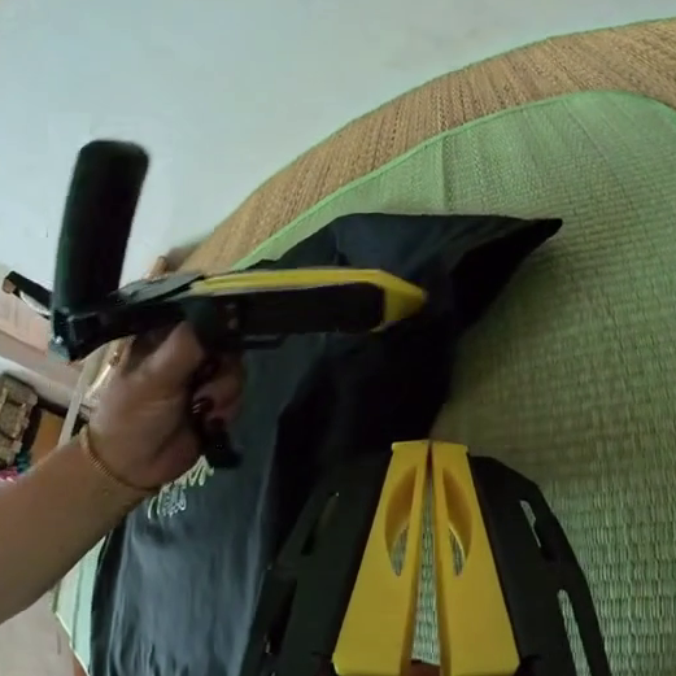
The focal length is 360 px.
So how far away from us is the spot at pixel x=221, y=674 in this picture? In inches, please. 10.7
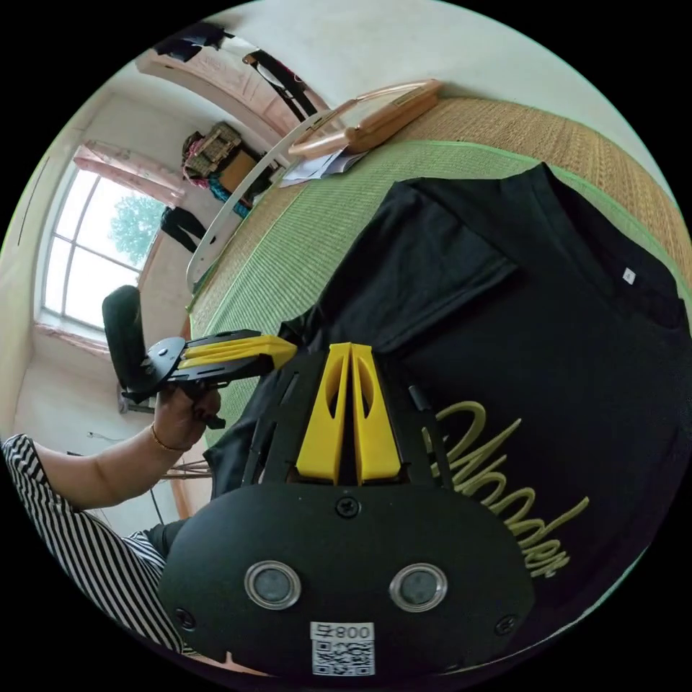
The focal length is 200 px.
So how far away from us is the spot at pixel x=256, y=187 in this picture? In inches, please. 81.5
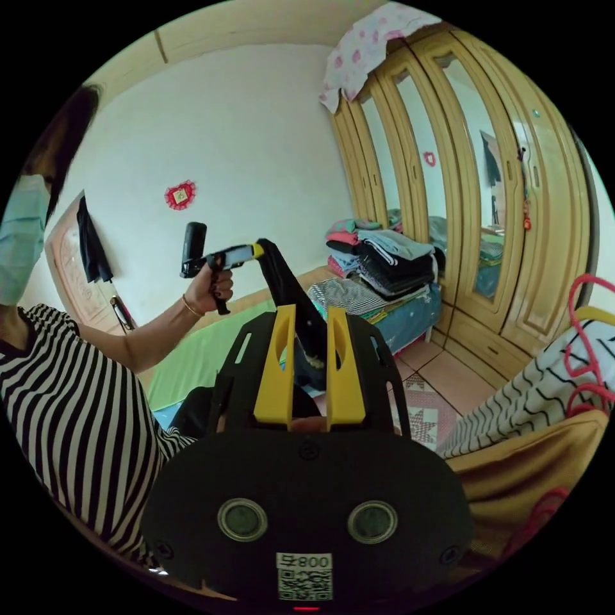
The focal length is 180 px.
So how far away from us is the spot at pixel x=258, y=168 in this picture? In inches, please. 73.8
